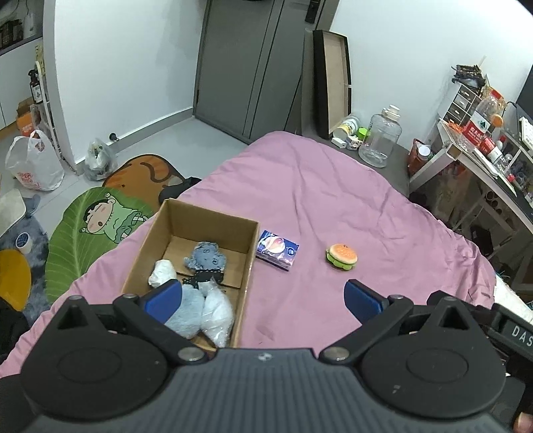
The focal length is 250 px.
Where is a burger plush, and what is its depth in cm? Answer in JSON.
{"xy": [341, 256], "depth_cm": 45.1}
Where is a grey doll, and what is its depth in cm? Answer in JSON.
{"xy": [206, 258], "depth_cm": 39.0}
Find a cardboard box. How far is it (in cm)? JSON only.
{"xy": [207, 219], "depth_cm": 38.4}
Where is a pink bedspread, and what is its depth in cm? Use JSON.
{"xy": [333, 187], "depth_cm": 61.0}
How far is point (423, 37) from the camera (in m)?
0.654
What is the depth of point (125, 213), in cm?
97.7
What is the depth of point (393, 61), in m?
0.810
